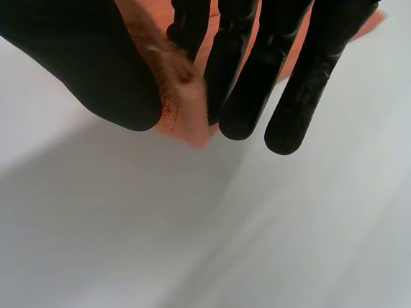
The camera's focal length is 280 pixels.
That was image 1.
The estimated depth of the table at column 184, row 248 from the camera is 19.7 centimeters.
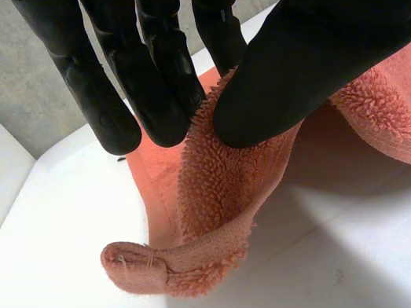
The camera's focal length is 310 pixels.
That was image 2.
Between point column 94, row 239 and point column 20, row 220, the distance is 20.0 centimeters.
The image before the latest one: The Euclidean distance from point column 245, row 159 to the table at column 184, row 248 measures 7.8 centimeters.
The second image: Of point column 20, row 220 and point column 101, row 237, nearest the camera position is point column 101, row 237.
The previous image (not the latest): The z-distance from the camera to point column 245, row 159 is 21.7 centimeters.
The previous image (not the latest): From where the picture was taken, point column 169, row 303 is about 19.0 centimeters away.
